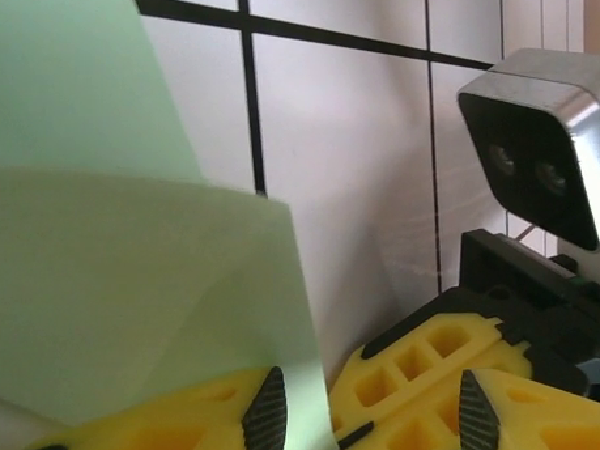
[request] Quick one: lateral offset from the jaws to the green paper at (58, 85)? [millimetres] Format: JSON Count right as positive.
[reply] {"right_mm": -49}
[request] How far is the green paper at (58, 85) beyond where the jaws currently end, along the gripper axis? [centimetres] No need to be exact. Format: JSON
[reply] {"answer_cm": 1}
